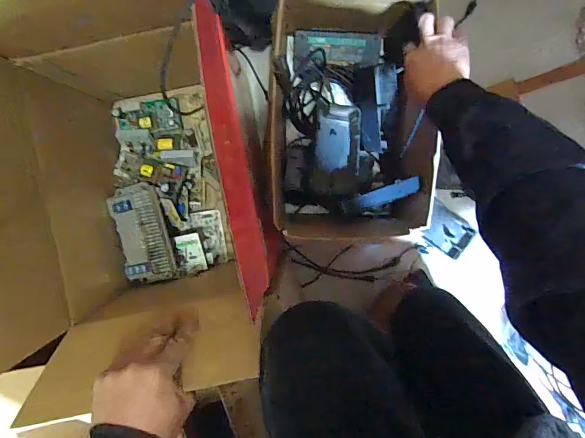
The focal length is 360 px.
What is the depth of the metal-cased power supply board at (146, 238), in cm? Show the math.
Endpoints: (129, 185), (155, 281)
Physical size ≈ 17.8 cm
Apparent size = √((155 − 129)² + (281 − 185)²) = 99 px
Distance = focal length × physical size ÷ apparent size = 360 × 17.8 ÷ 99 = 64.7 cm
